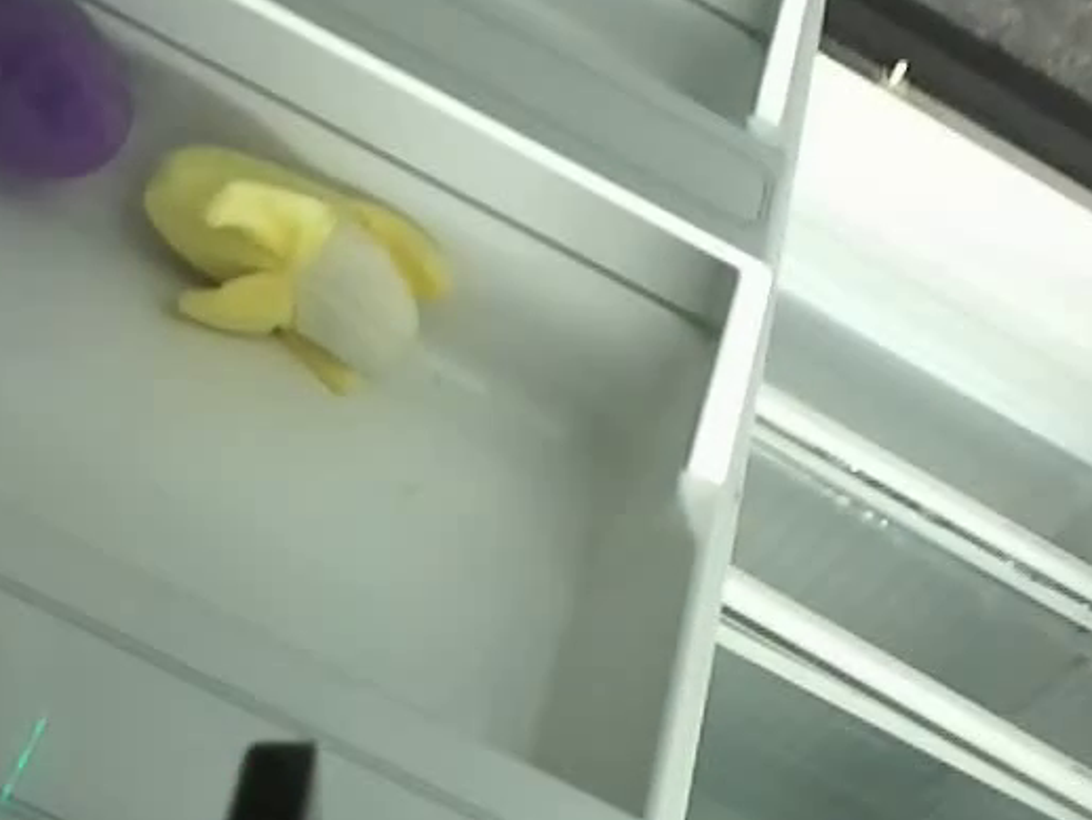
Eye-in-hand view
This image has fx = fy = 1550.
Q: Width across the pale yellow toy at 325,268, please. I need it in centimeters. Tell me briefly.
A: In reality, the pale yellow toy at 325,268 is 6.8 centimeters wide.
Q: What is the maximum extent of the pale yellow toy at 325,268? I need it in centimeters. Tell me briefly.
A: The actual length of the pale yellow toy at 325,268 is close to 12.3 centimeters.
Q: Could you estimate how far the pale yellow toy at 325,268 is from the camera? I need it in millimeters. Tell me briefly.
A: The distance from the camera to the pale yellow toy at 325,268 is 618 millimeters.
